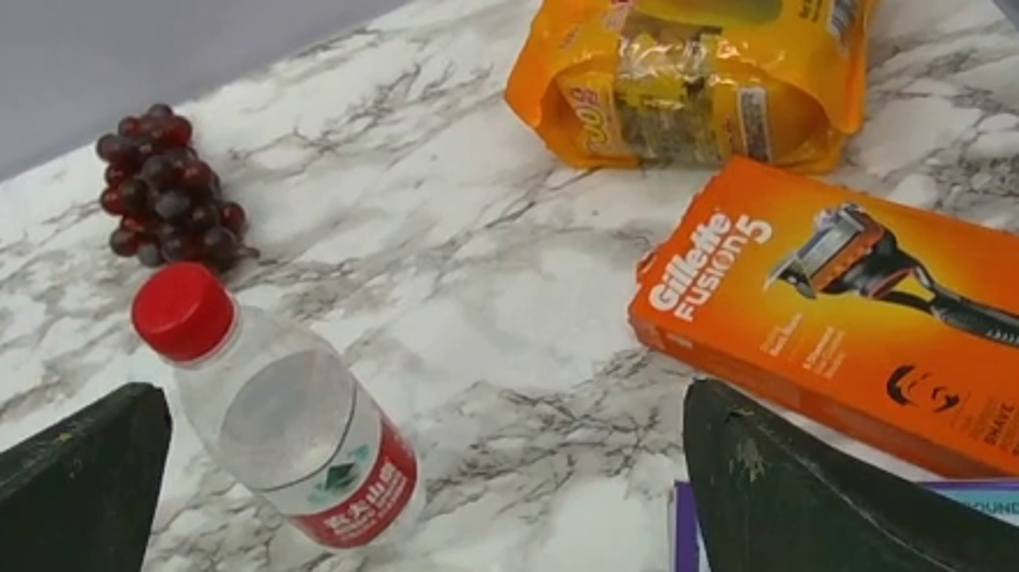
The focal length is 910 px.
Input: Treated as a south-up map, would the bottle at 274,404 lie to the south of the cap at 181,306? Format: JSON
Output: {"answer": "no"}
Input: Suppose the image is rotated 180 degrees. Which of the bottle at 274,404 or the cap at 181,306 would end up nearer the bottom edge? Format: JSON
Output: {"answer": "the cap"}
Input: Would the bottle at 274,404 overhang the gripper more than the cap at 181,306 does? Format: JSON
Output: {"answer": "yes"}
